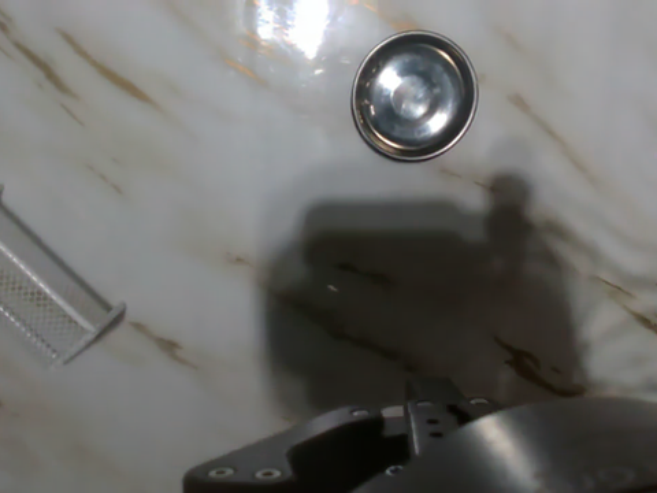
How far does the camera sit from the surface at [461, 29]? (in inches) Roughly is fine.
15
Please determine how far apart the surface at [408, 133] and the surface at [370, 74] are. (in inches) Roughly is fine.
2
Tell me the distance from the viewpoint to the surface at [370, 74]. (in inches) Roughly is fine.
16
